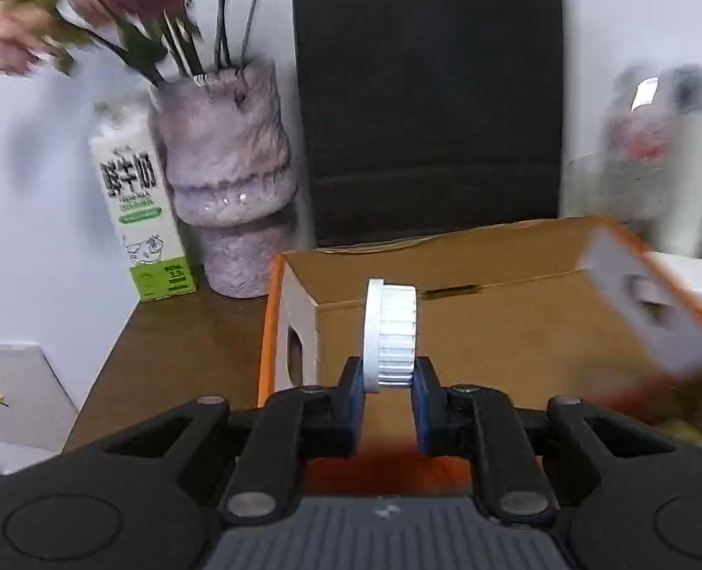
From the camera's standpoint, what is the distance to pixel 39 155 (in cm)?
52.9

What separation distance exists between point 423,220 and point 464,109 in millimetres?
117

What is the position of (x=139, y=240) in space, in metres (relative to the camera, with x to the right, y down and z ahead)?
(-0.237, -0.046, 0.481)

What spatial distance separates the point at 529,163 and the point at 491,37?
126 mm

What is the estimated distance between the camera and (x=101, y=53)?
457 mm

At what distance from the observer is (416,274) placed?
0.45 meters

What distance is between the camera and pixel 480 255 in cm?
44.3

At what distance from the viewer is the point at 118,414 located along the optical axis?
1.227 feet

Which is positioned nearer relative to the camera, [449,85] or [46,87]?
[449,85]

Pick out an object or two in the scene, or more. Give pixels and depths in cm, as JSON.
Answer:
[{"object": "open cardboard box", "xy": [494, 329], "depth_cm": 40.8}, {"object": "white ribbed lid", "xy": [391, 334], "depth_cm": 13.2}]

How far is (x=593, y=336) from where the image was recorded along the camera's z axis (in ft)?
1.24

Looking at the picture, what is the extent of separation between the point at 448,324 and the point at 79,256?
0.54 m

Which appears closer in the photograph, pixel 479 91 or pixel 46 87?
pixel 479 91

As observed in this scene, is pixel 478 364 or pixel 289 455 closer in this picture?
pixel 289 455

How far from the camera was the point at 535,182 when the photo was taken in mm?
420

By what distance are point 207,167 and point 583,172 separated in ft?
1.27

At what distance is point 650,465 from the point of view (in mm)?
60

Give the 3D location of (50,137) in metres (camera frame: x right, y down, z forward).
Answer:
(-0.415, -0.190, 0.516)
